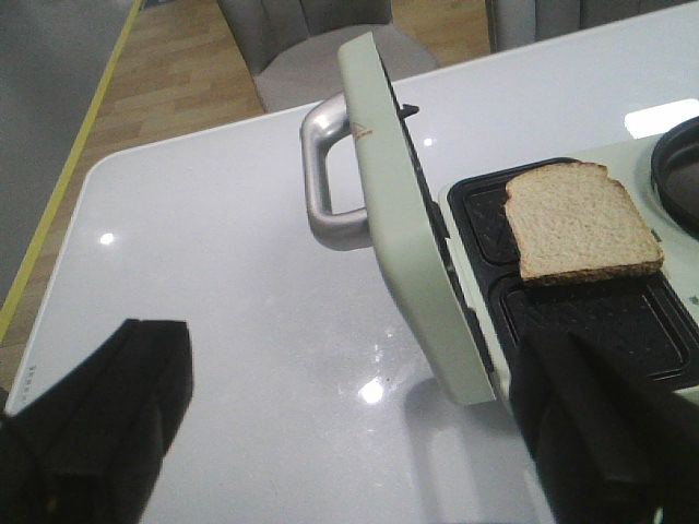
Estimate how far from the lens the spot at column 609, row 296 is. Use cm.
~42.4 cm.
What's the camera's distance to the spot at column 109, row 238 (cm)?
~69.1 cm.
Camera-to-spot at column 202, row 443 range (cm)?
~47.1 cm.
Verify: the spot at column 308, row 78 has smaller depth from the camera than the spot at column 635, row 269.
No.
